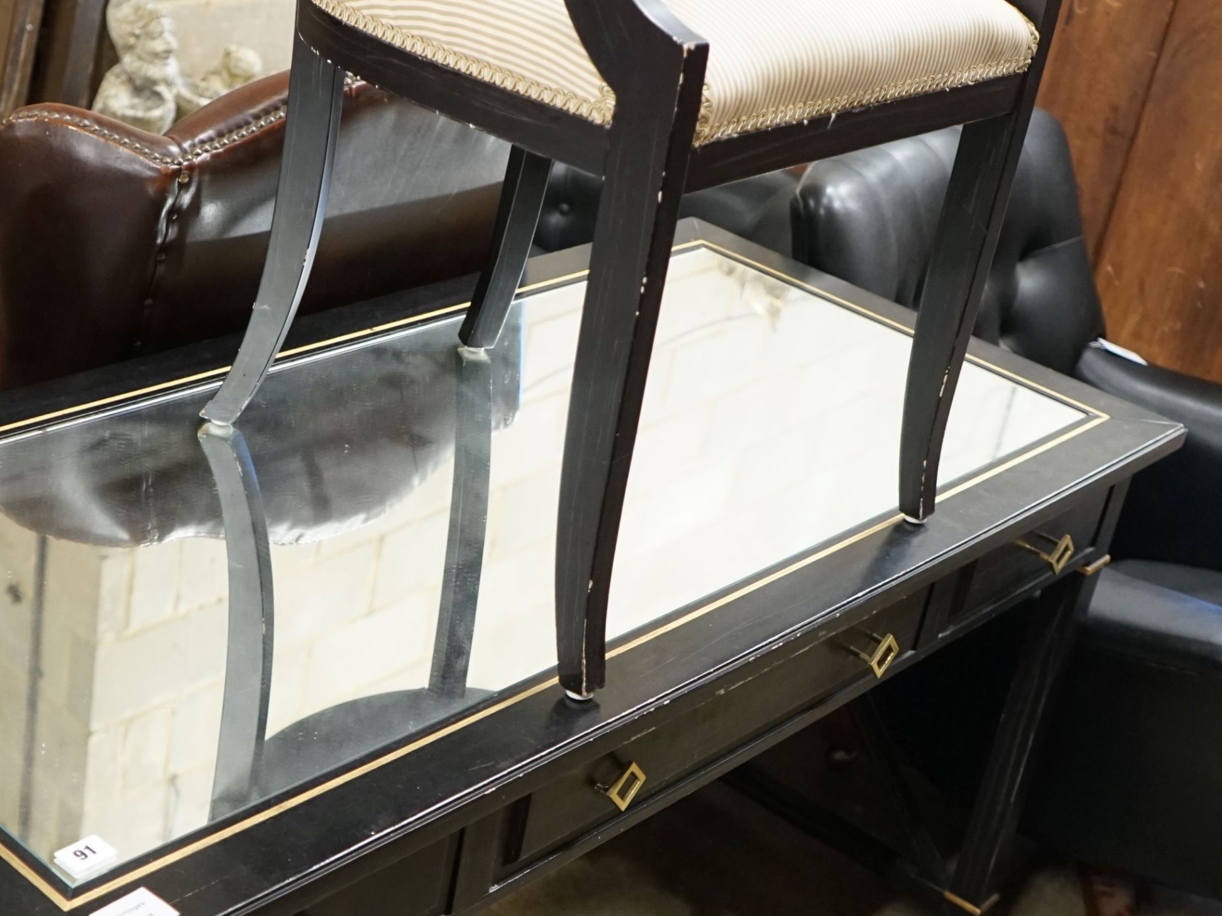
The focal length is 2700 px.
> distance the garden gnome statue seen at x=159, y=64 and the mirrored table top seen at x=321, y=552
2.42 m
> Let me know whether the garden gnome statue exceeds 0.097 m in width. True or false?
true
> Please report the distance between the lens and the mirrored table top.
2.24 m
